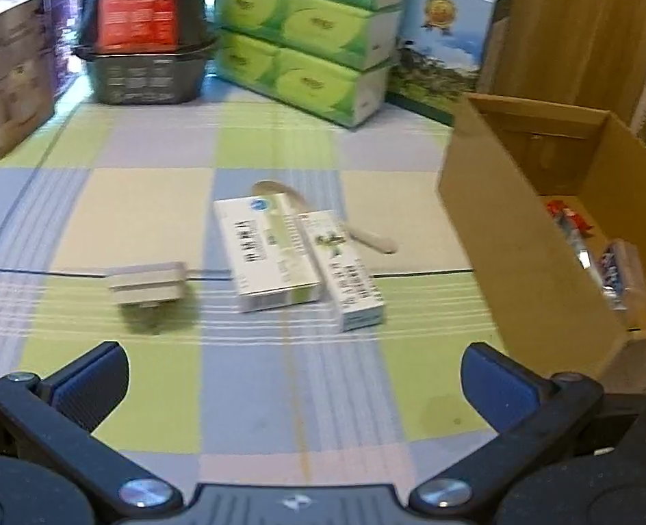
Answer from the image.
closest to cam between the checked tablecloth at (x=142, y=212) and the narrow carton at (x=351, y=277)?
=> The narrow carton.
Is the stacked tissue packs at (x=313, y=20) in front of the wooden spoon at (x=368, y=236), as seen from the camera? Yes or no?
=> No.
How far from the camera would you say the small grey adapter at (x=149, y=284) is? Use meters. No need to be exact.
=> 0.37m.
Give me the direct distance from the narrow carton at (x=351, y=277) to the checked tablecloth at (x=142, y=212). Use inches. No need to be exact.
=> 9in.
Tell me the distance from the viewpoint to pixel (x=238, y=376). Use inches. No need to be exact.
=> 15in.
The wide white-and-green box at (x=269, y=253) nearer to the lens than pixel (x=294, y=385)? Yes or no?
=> No.
